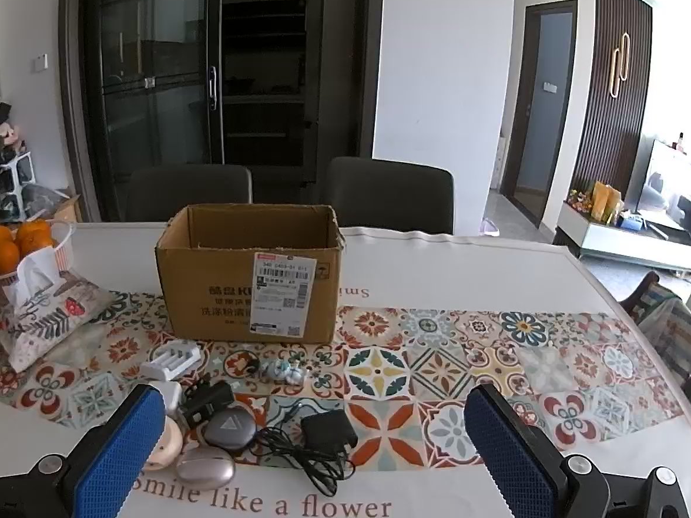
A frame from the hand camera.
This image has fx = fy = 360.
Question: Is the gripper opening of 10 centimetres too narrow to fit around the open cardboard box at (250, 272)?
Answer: yes

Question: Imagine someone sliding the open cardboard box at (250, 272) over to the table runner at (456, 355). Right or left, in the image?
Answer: right

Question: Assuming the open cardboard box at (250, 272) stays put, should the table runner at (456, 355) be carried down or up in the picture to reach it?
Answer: up

